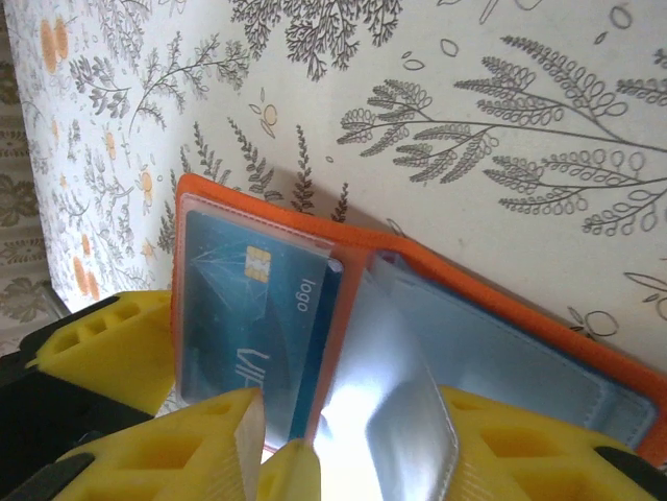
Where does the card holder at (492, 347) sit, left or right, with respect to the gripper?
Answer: right
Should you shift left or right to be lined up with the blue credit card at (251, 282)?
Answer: left
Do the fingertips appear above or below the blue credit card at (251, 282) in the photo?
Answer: below
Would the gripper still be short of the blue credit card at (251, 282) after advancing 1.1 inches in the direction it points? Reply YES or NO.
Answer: YES
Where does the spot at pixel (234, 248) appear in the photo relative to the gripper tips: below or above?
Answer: above
